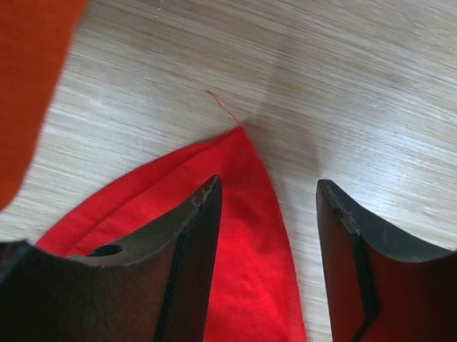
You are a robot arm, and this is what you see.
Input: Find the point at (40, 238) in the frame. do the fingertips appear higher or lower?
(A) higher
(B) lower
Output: A
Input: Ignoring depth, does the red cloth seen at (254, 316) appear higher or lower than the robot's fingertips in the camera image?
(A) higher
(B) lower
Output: B
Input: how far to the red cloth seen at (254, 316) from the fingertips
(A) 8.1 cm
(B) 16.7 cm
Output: A
